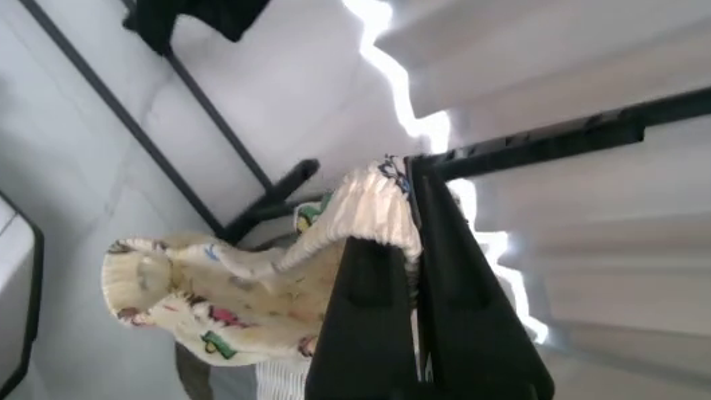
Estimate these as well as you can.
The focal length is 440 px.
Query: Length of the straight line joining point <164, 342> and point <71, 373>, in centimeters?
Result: They're about 14.6 centimeters apart.
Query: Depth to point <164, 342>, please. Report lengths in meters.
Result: Somewhere near 0.806 meters.
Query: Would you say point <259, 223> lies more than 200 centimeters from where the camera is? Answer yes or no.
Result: No.
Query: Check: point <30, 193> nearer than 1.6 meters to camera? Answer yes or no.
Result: Yes.
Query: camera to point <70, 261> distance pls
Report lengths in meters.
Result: About 0.723 meters.
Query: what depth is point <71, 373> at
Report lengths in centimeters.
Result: Depth: 72.2 centimeters.
